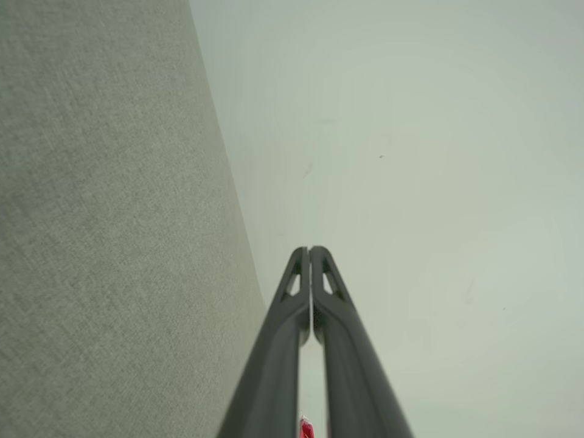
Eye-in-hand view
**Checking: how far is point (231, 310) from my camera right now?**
30.6 cm

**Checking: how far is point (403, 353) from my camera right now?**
77.4 cm

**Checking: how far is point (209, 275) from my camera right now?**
26.3 cm

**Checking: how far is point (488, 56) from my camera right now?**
45.6 cm

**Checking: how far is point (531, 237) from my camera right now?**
59.3 cm

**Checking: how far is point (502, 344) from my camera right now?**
70.4 cm

